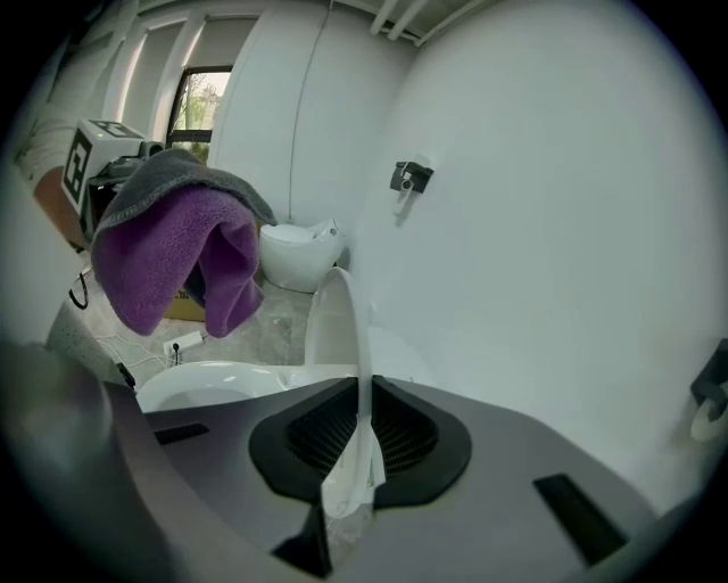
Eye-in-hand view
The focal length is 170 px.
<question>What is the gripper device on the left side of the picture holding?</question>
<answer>It is holding a soft, fluffy cloth.</answer>
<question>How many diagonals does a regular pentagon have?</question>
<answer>A regular pentagon has five diagonals.</answer>
<question>For my depth test, please say which of the spot at pixel (371, 301) and the spot at pixel (339, 170) is the farther object.</question>
<answer>spot at pixel (339, 170)</answer>
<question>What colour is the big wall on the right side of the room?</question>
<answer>The wall is white.</answer>
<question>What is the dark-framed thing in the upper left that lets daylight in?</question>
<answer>A window</answer>
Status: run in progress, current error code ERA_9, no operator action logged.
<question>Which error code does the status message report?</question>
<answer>ERA_9</answer>
